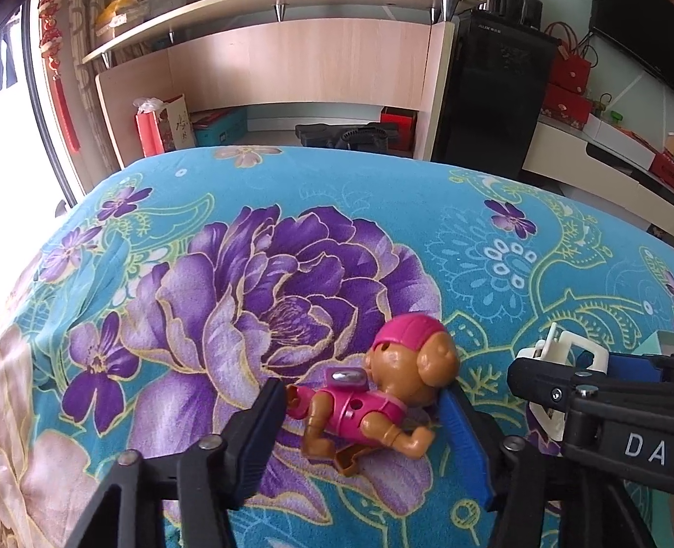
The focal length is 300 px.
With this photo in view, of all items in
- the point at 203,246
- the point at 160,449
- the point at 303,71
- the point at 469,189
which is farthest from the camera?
the point at 303,71

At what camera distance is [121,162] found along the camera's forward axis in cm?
98.2

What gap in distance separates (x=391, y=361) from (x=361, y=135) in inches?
35.39

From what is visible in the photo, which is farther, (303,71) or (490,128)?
(303,71)

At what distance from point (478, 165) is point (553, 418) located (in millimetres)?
1149

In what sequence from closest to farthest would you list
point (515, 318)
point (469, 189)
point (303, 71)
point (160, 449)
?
1. point (160, 449)
2. point (515, 318)
3. point (469, 189)
4. point (303, 71)

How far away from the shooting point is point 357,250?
19.2 centimetres

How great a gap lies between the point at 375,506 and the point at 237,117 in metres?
1.637

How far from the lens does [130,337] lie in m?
0.144

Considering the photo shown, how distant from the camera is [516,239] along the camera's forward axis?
19.8 centimetres

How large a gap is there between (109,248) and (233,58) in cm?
129.3

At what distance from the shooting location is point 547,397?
0.090 m

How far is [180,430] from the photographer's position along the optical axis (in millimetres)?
114

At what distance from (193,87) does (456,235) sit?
5.011 ft

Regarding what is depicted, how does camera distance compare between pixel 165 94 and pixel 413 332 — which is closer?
pixel 413 332

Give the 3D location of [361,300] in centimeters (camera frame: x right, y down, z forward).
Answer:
(1.3, 1.5, 16.6)

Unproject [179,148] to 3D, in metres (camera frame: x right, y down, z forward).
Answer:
(-0.667, -0.540, 1.070)

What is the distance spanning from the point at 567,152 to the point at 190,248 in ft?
4.392

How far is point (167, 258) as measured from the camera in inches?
7.48

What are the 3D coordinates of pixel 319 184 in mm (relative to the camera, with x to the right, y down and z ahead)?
(-16, -76, 246)

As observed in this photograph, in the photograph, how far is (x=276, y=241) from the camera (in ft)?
0.652

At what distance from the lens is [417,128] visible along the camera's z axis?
105.4 centimetres

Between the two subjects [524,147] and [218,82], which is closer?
[524,147]
